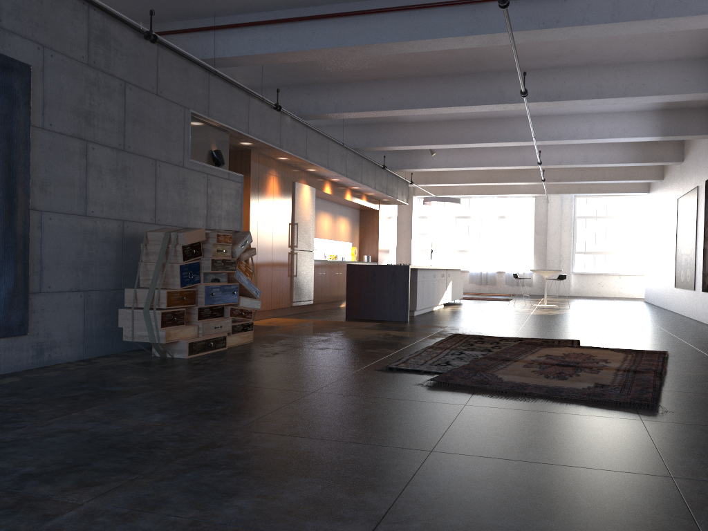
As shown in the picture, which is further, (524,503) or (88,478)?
(88,478)

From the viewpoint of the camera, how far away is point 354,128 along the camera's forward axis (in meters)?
13.2

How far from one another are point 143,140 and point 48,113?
1236 mm

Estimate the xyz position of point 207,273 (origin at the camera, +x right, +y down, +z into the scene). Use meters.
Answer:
(-1.80, -0.06, 6.39)

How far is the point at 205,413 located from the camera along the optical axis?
375 centimetres

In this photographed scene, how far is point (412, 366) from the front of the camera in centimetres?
556

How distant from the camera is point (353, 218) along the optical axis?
52.6 ft

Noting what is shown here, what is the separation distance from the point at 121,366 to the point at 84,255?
113cm

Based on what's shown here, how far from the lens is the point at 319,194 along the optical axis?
42.8 ft

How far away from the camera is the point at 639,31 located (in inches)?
255

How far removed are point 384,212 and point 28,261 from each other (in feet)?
40.3

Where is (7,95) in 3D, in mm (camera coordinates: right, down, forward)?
(-2920, -1434, 4793)

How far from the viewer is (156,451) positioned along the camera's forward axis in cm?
297

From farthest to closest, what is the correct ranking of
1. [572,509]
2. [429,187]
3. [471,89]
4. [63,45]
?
[429,187] > [471,89] > [63,45] > [572,509]

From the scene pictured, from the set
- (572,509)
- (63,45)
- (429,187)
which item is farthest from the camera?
(429,187)

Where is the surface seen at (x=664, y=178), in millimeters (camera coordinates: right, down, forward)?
(7724, -2725, 16657)

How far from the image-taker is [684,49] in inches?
328

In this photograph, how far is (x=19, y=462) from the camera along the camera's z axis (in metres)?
2.75

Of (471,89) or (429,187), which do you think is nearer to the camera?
(471,89)

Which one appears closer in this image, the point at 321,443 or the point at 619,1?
the point at 321,443

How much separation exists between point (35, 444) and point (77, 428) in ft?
1.06

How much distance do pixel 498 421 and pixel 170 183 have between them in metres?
4.83

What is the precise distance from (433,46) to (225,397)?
480 cm
